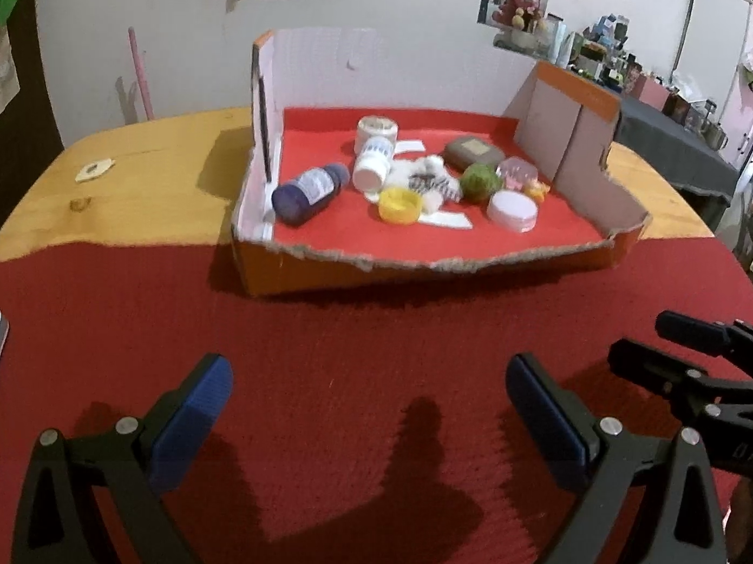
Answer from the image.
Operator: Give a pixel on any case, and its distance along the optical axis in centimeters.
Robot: (473, 153), 27.6 cm
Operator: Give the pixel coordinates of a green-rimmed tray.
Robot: I don't see a green-rimmed tray.
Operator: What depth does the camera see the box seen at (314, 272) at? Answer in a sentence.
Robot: I'd estimate 15.1 cm.
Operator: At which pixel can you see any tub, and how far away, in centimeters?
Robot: (377, 127), 26.1 cm
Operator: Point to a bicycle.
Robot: I can't answer that: there isn't a bicycle in the photo.
